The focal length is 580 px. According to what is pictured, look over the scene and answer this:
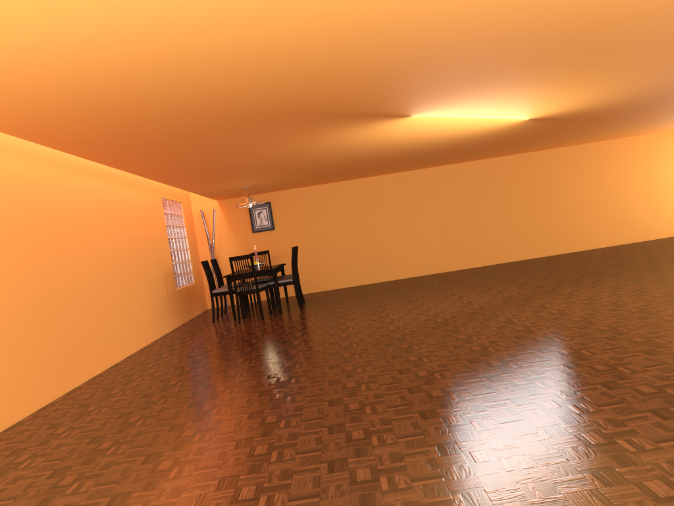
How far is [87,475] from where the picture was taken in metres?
2.53

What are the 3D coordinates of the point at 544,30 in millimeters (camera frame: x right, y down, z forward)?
(1040, -1113, 2924)

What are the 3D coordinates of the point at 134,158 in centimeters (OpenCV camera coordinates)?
(-161, -75, 465)

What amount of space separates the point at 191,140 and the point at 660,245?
23.5 feet

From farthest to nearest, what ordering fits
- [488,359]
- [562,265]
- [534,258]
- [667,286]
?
[534,258] > [562,265] > [667,286] > [488,359]

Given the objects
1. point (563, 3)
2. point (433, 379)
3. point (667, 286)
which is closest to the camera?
point (563, 3)

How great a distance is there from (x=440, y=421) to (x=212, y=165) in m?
3.89

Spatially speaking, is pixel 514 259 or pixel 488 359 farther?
pixel 514 259

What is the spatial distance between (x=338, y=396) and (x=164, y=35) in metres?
1.96

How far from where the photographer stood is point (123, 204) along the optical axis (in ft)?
20.6

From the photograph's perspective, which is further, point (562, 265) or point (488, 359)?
point (562, 265)

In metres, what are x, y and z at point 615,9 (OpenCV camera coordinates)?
(1.32, -1.15, 2.76)

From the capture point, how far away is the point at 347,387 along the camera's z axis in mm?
3319

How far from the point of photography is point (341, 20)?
2.36 metres

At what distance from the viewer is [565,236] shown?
953 cm

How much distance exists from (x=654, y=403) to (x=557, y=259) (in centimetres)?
667

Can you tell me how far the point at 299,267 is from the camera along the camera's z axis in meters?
9.49

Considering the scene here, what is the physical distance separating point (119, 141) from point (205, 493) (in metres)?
2.64

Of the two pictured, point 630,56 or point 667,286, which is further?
point 667,286

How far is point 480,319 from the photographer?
4.80 meters

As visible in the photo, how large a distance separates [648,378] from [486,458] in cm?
108

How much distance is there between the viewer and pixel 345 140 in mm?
5393

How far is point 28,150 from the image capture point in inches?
173
